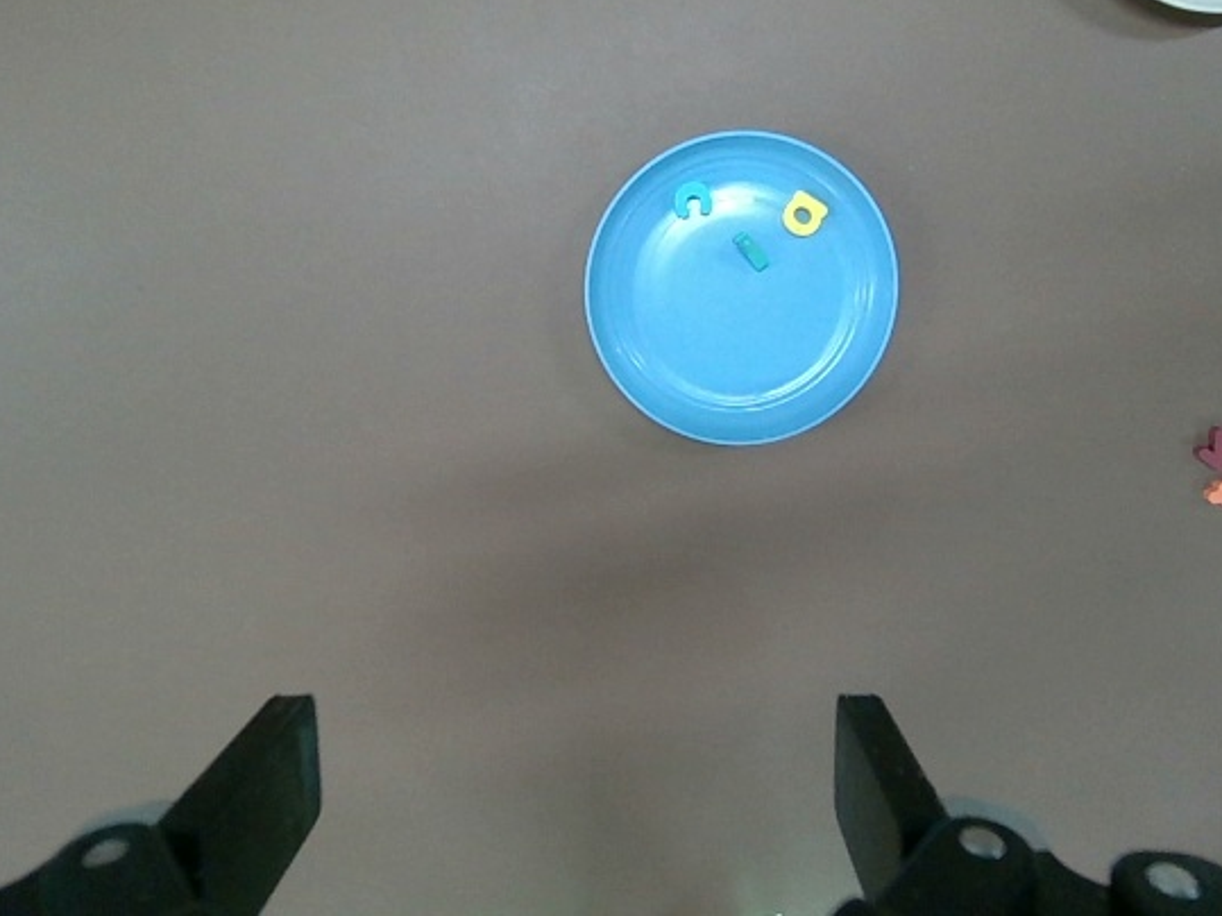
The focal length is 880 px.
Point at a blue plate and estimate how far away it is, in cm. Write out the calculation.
Location: (742, 298)
Edges: (741, 132), (741, 443)
Size in the image = 443 - 132 = 311 px
Real size: about 19.6 cm
Distance = focal length * real size / size in the image = 880 * 19.6 / 311 = 55.5 cm
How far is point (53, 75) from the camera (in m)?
0.55
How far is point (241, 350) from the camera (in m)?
0.58
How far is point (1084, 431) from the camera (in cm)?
59.1
